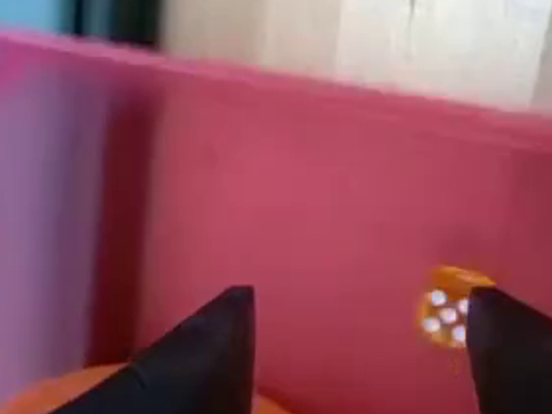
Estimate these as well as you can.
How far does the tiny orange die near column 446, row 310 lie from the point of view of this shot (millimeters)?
148 millimeters.

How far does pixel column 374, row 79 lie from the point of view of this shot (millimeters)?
151 millimeters.

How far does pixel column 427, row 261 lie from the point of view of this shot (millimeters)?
152 millimeters.

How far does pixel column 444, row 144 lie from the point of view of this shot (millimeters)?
145 millimeters.

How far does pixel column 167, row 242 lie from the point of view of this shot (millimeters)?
188 millimeters.

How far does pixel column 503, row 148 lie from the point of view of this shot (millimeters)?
139 millimeters.

